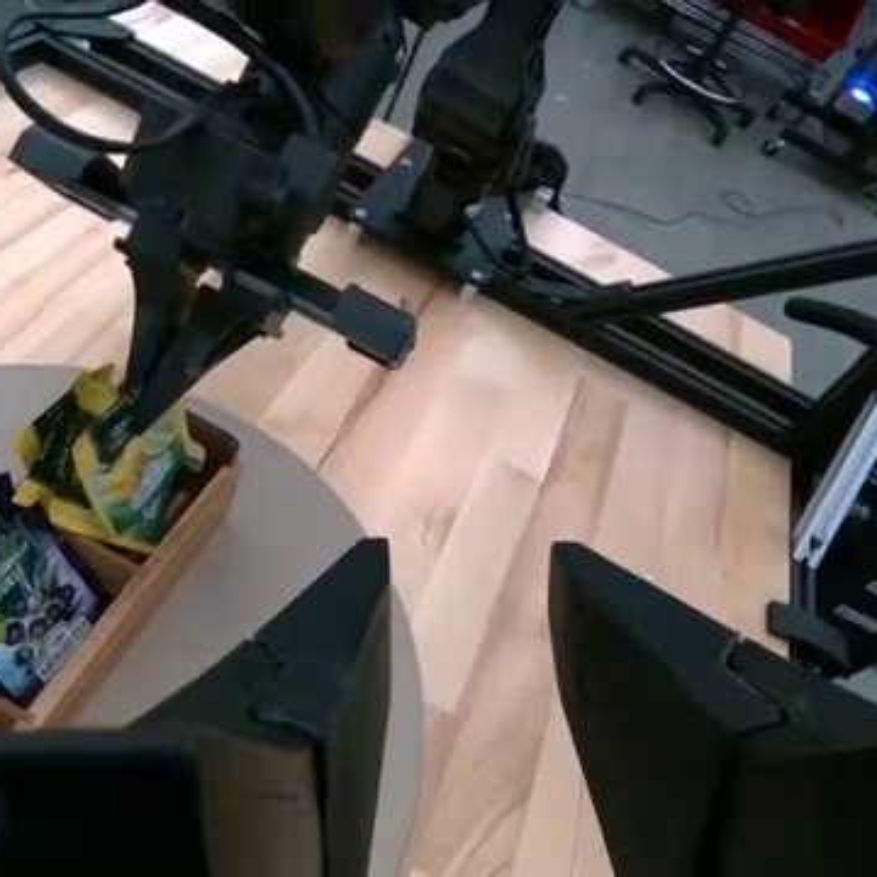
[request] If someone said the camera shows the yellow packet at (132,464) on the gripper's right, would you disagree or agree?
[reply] disagree
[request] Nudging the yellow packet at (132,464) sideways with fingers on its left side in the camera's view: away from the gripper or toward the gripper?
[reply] toward the gripper
